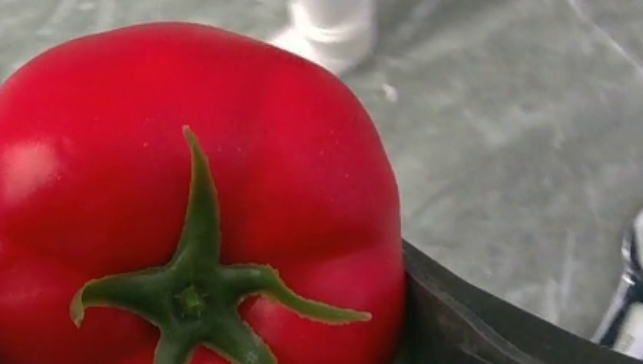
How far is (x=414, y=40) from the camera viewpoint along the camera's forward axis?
1.092ft

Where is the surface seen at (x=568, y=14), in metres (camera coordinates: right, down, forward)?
(0.111, -0.077, 0.326)

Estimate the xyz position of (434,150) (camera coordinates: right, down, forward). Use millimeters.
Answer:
(50, -15, 323)

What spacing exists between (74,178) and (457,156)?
0.820 feet

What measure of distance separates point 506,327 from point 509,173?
230mm

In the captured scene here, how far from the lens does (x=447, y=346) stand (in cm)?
10.0

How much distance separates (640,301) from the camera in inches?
11.80

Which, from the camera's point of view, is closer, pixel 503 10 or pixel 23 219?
pixel 23 219

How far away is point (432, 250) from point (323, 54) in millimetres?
101

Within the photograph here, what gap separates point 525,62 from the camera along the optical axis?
1.066 feet

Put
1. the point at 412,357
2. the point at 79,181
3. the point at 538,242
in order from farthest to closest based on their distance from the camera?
the point at 538,242, the point at 412,357, the point at 79,181

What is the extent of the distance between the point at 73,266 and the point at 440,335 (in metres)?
0.05

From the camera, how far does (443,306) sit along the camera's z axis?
0.10 metres

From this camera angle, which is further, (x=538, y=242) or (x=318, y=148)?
(x=538, y=242)

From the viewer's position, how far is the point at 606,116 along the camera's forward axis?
1.037ft

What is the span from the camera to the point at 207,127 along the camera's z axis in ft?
0.31

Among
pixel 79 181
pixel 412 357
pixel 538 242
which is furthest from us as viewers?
pixel 538 242

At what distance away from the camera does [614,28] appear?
322 millimetres

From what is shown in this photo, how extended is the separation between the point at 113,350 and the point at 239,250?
2.4 cm

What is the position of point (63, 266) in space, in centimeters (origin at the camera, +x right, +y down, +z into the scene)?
(-3.7, 1.2, 9.1)

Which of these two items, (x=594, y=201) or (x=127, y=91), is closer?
(x=127, y=91)

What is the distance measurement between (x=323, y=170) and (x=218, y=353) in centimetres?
3.1

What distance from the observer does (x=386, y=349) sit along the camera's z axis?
0.365 ft
